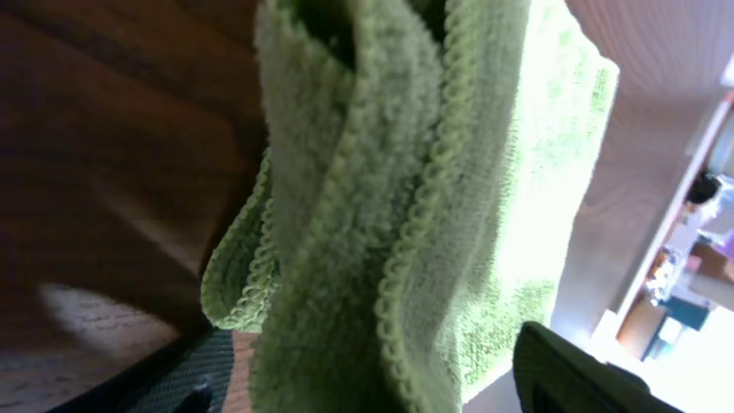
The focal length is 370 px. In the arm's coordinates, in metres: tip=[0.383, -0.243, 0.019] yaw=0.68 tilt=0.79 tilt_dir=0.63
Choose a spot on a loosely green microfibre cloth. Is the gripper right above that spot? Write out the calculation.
Loosely green microfibre cloth: at (388, 257)
Spot straight below the gripper: (299, 285)
Offset right in the image ≈ -0.009 m (as if seen from straight overhead; perspective puts the point's pixel right of the landing spot)
Offset up in the image ≈ 0.038 m
Image right, in the arm's axes = (cos(yaw), sin(yaw)) = (cos(0.68), sin(0.68)) = (0.778, 0.629)
Image up, in the arm's axes = (-sin(yaw), cos(yaw)) = (-0.629, 0.778)
Move = offset right × image right + offset up × image up = -0.009 × (0.778, 0.629) + 0.038 × (-0.629, 0.778) = (-0.031, 0.024) m
Goal = tip + move = (0.383, -0.243) + (-0.031, 0.024) = (0.352, -0.219) m
Distance to move = √((-0.031)² + 0.024²) = 0.039 m
Lined up (within 0.02 m)? 0.039 ≥ 0.02, so no
